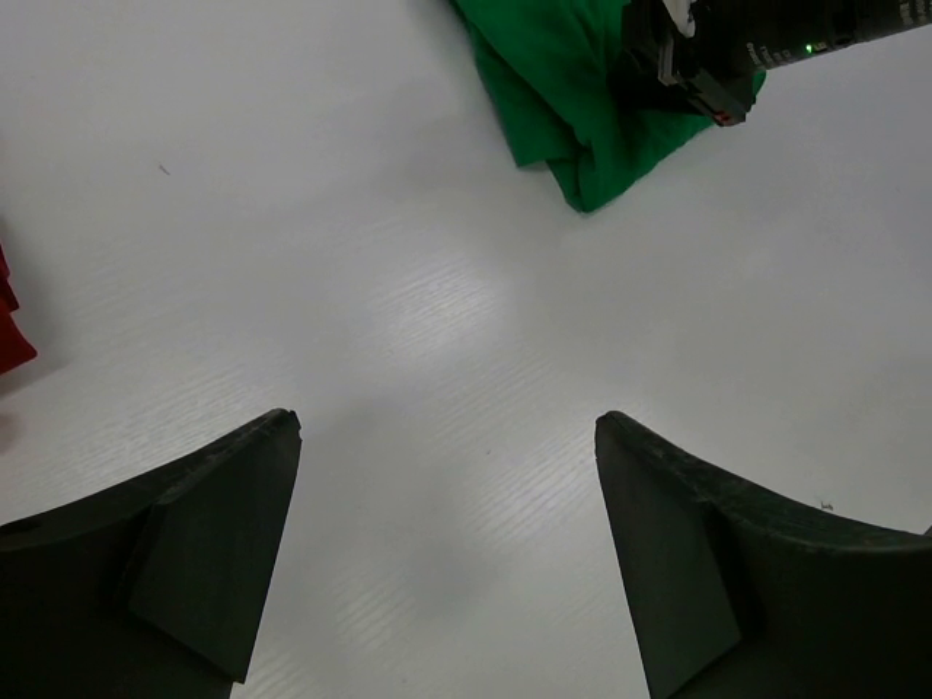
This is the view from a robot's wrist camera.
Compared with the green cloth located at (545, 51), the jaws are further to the left in the image.
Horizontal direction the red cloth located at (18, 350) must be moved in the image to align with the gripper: right.
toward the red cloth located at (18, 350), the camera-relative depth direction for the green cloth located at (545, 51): closer
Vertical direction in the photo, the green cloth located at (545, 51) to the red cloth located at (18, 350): down.
